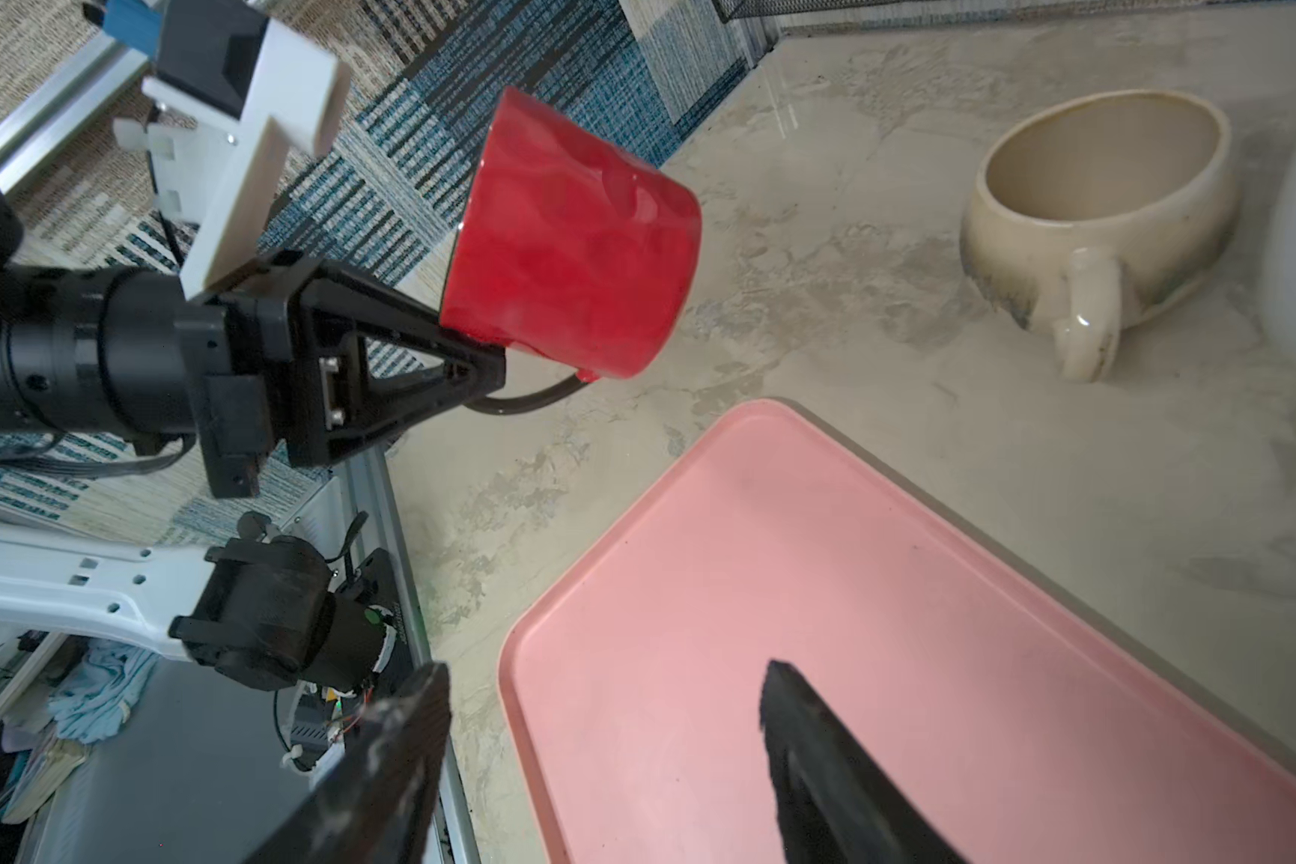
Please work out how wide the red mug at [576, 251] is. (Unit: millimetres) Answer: 82 mm
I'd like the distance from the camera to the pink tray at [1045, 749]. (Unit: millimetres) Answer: 204 mm
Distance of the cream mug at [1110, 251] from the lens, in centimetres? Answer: 21.8 cm
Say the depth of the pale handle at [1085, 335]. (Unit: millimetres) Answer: 215 mm
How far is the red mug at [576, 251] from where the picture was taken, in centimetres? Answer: 17.5 cm
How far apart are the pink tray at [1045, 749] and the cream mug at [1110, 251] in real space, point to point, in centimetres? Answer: 19.8 cm
